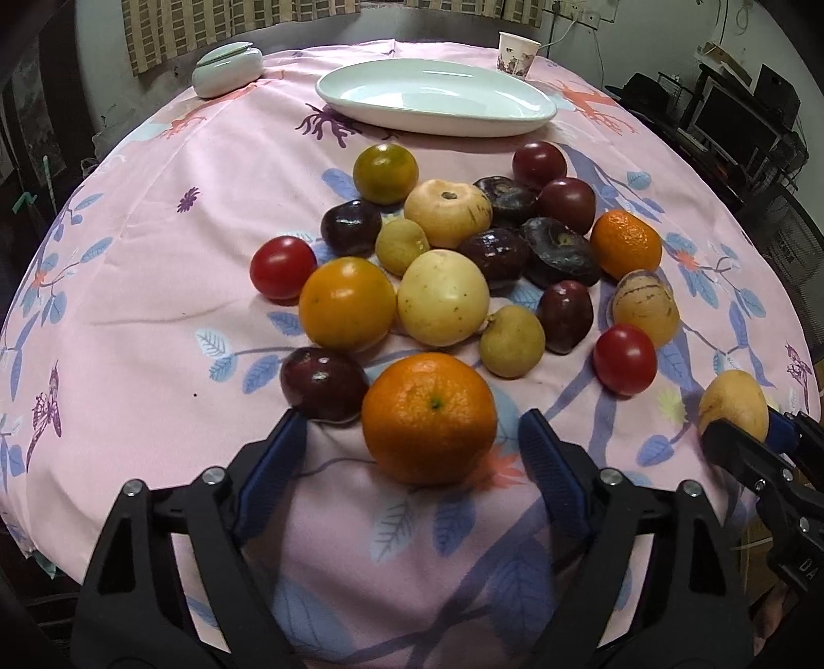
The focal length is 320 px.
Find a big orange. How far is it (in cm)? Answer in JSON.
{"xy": [430, 417], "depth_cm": 8.8}
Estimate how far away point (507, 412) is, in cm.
12.0
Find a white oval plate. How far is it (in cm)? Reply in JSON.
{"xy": [437, 98], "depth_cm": 28.9}
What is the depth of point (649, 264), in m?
0.139
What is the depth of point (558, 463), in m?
0.081
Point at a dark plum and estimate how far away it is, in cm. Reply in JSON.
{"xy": [321, 383], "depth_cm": 10.1}
